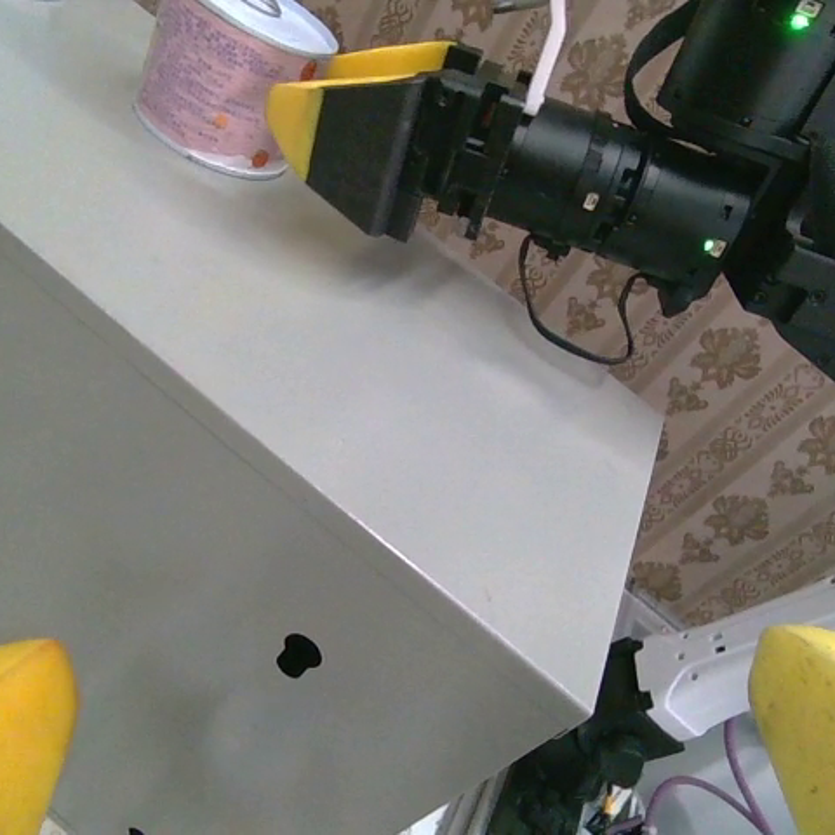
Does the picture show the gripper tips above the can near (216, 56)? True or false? False
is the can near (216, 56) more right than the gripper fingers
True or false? False
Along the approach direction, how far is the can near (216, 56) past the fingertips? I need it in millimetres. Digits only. 236
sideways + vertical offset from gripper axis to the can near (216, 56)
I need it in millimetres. left: 76; up: 85
